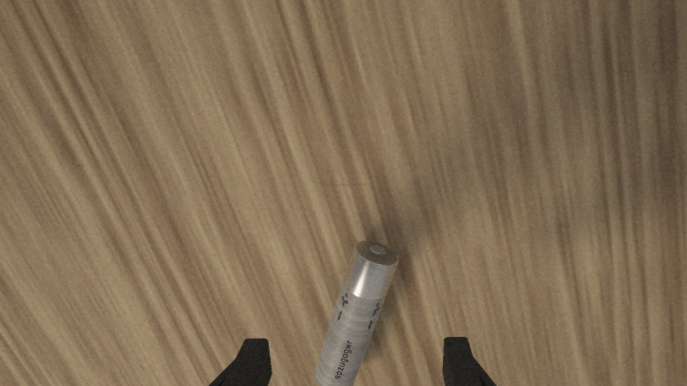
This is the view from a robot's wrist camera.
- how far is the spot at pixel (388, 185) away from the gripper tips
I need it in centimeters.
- My estimate: 6.3 cm.
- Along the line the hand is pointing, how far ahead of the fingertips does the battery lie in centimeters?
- Around 2.4 cm to go.
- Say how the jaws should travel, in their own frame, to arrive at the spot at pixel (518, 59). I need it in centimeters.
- 5.6 cm to the right, 9.3 cm up and 3.9 cm forward from the fingertips.
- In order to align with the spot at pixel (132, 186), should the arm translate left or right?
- My answer: left.
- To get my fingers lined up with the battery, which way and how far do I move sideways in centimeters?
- 0.2 cm to the left.
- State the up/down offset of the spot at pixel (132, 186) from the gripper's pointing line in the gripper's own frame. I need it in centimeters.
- Roughly 4.4 cm up.
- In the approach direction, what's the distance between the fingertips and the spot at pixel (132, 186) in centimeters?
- About 4.7 cm along the axis.
